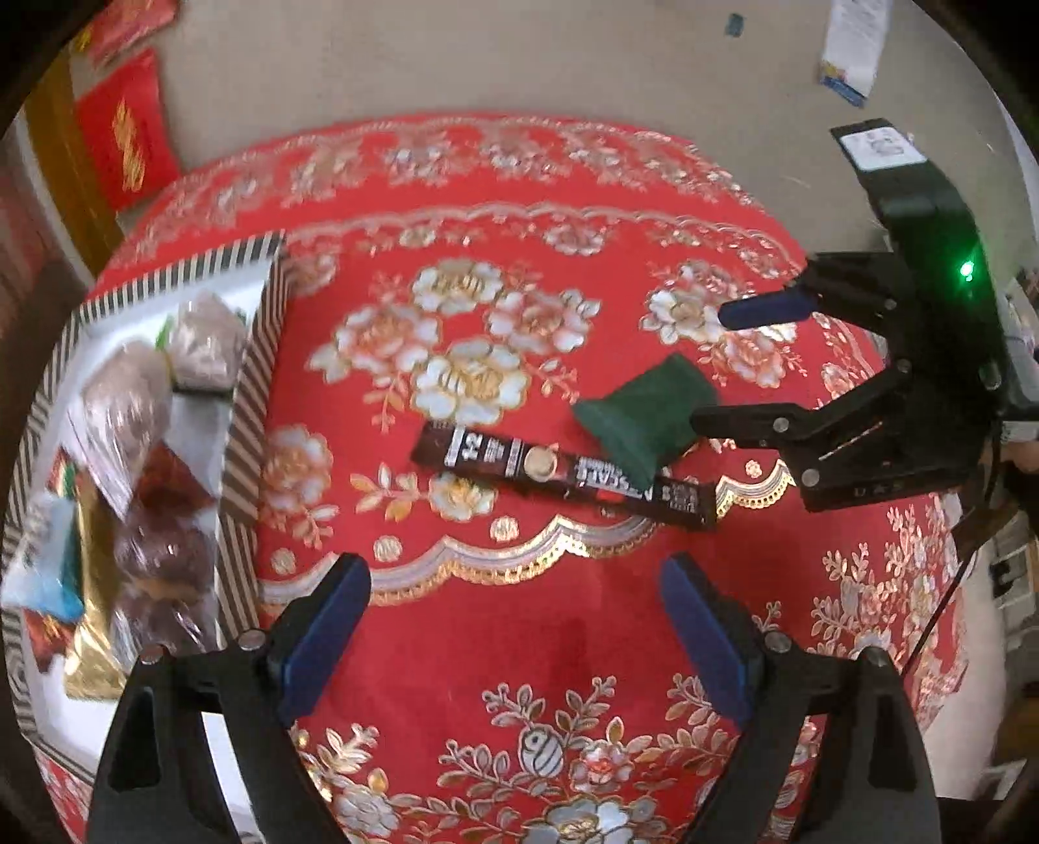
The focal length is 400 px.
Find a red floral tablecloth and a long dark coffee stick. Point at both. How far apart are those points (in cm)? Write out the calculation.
Red floral tablecloth: at (520, 617), depth: about 15.7 cm
Long dark coffee stick: at (565, 478), depth: about 17.6 cm
Gap across the image: about 6.1 cm
Depth gap = 17.6 - 15.7 = 1.9 cm
Straight-line distance = sqrt(gap across the image^2 + depth gap^2) = sqrt(6.1^2 + 1.9^2) = 6.4 cm
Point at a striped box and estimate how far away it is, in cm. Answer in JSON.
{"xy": [250, 403], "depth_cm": 15.7}
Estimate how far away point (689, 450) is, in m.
0.20
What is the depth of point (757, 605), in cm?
16.6
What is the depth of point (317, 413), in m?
0.19
